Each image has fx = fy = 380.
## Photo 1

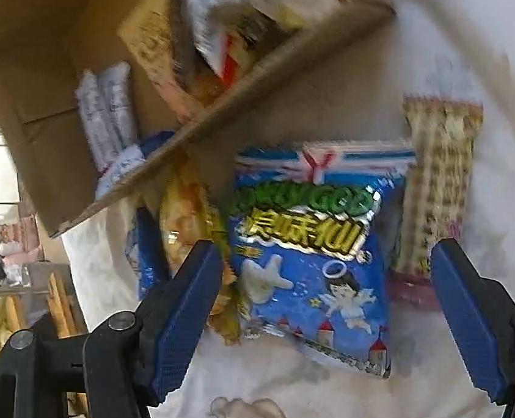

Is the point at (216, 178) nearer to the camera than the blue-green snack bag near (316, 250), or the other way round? the blue-green snack bag near (316, 250)
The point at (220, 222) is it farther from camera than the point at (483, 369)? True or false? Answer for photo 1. true
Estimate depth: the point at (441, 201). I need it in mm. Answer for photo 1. about 150 mm
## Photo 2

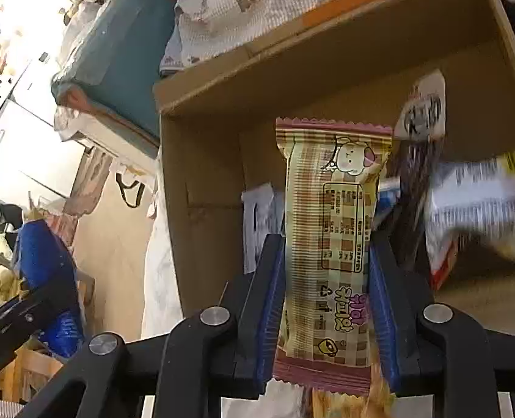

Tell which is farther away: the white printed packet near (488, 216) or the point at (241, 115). the point at (241, 115)
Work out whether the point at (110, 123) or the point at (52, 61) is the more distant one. the point at (52, 61)
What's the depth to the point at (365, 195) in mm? about 108 mm
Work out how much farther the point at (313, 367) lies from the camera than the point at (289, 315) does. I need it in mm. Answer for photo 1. about 40 mm
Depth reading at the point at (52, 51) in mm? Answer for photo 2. about 2565 mm
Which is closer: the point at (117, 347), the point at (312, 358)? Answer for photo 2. the point at (117, 347)
